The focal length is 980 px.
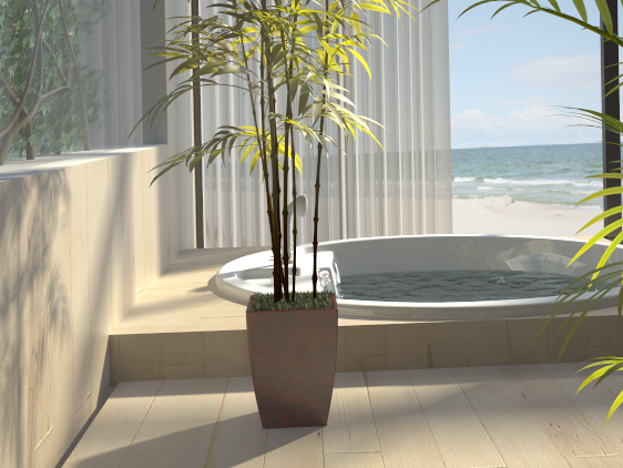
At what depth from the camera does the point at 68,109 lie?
2.41 metres

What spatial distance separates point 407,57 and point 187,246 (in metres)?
1.35

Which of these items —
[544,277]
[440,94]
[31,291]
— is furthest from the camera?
[440,94]

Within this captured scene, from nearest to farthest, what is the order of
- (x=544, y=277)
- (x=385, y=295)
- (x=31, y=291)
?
(x=31, y=291) → (x=385, y=295) → (x=544, y=277)

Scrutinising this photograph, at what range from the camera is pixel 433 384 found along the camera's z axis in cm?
254

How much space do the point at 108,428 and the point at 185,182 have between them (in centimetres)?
220

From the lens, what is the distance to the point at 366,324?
8.79 feet

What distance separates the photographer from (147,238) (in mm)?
3329

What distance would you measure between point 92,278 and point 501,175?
43.0ft

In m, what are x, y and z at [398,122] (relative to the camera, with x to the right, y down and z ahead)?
(0.42, -0.53, 4.65)

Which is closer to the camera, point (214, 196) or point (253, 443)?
point (253, 443)

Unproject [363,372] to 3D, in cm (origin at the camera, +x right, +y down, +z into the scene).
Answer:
(14, 37, 268)

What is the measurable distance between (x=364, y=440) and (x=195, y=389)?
0.60 meters

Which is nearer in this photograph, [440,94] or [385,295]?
[385,295]

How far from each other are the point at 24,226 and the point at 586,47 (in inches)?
549

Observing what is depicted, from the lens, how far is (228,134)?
2.20 metres

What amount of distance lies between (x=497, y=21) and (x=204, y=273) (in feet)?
39.7

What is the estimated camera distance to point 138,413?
94.7 inches

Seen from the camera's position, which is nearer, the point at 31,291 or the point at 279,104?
the point at 31,291

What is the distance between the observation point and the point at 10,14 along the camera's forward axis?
1.93 meters

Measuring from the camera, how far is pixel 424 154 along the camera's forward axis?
4.72 metres

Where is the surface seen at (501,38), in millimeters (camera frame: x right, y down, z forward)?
(2937, -3013, 14812)

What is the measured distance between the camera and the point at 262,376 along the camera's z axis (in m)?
2.21
